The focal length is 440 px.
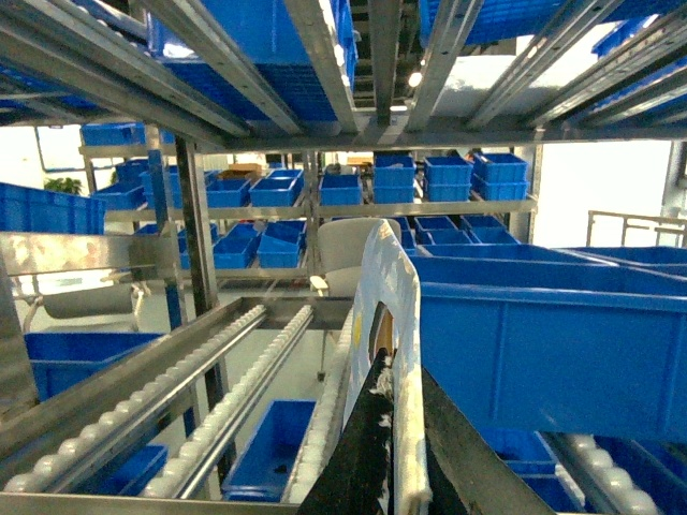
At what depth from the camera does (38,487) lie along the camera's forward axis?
46.1 centimetres

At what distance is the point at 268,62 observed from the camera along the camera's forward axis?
2.265 feet

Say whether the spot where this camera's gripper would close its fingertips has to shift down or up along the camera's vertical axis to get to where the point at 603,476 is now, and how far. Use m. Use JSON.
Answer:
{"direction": "down", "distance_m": 0.209}

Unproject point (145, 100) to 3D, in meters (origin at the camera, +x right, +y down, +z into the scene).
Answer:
(-0.370, -0.294, 0.755)

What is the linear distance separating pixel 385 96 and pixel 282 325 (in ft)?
2.273

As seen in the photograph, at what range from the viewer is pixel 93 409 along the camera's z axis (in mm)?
654

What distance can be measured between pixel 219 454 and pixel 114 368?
0.300 metres

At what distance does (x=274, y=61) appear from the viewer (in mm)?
688

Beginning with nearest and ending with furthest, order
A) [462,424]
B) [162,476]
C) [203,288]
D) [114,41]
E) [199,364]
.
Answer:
[462,424] → [162,476] → [114,41] → [199,364] → [203,288]

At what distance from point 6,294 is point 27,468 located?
0.744 ft

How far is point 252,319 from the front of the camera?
3.827ft

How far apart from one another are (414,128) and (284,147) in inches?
13.67

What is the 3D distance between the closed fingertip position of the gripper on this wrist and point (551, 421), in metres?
0.490

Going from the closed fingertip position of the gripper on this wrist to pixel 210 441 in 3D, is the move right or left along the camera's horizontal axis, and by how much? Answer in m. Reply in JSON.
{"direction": "left", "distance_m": 0.195}

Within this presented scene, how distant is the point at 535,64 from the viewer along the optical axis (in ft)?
2.112

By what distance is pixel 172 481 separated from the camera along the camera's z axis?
0.475 meters

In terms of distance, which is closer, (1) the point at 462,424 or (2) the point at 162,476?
(1) the point at 462,424

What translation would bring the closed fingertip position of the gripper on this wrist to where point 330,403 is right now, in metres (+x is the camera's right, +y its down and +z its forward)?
(-0.045, 0.179, 0.530)

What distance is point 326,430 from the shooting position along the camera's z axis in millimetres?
556

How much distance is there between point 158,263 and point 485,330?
88.6 cm

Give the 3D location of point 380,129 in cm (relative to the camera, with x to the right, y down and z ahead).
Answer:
(6.7, -36.3, 113.5)

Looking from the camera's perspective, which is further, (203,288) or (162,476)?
(203,288)

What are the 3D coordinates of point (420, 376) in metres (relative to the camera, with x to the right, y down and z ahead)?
(0.013, 0.021, 0.083)

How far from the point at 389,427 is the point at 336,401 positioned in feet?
1.947

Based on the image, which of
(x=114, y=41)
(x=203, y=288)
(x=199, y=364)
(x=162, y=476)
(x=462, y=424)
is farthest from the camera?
(x=203, y=288)

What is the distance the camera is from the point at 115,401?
0.703m
